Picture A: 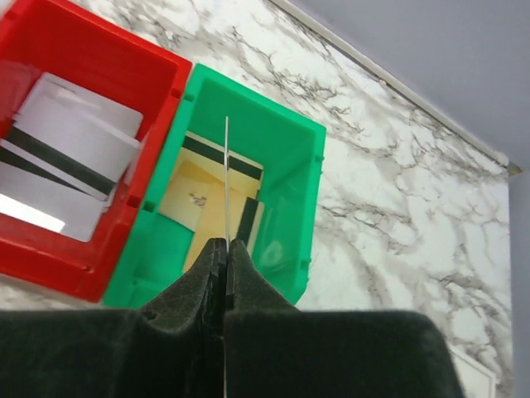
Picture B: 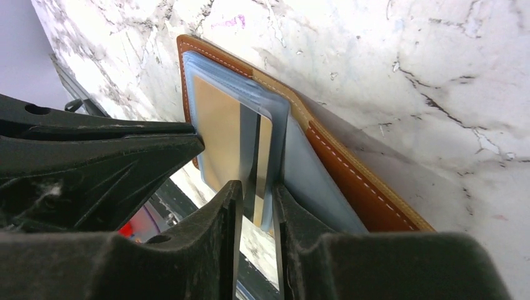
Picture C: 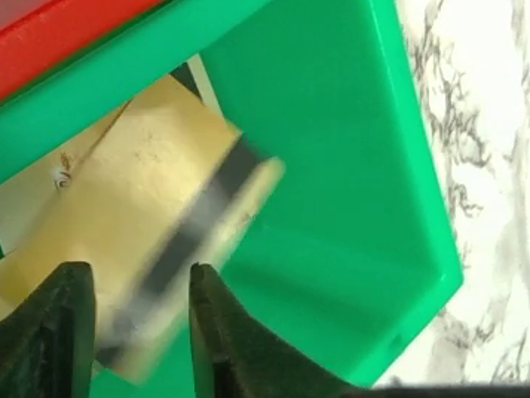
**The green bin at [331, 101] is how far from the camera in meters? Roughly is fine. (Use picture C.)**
~0.19m

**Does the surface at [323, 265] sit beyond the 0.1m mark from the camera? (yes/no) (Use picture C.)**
Yes

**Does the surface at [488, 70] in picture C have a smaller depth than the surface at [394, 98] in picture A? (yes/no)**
Yes

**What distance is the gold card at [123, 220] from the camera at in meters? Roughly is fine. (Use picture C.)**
~0.16m

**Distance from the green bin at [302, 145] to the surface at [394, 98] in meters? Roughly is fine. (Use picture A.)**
~0.26m

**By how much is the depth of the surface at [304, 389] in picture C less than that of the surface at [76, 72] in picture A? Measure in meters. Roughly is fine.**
0.20m

